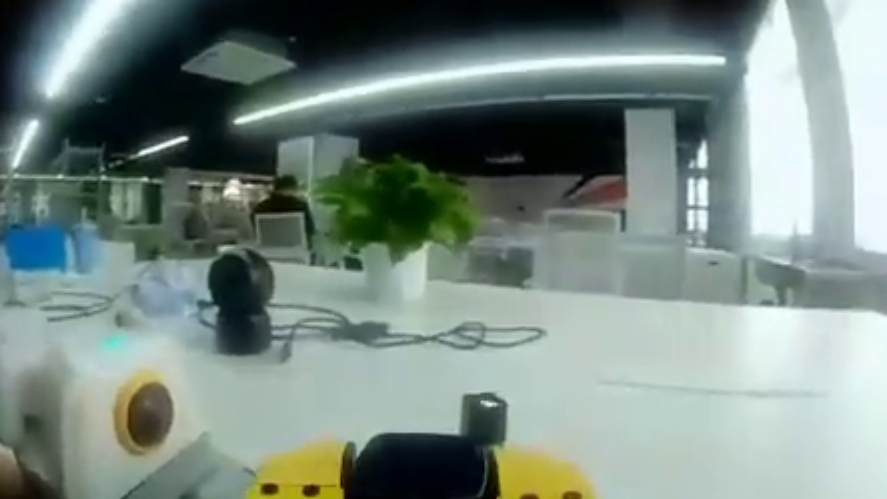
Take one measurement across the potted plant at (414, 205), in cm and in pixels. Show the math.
Real span ≈ 26.2 cm
Endpoints: (353, 251), (451, 178)
Apparent span = √((451 - 353)² + (251 - 178)²) = 122 px
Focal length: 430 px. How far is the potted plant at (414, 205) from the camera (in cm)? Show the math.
Distance from the camera = focal length · real span / apparent span = 430 · 26.2 / 122 = 92.3 cm
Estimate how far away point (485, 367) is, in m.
0.535
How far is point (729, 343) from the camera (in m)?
0.590
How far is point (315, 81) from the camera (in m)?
4.436
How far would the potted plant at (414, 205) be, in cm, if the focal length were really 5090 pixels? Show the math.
Distance from the camera = focal length · real span / apparent span = 5090 · 26.2 / 122 = 1093.1 cm
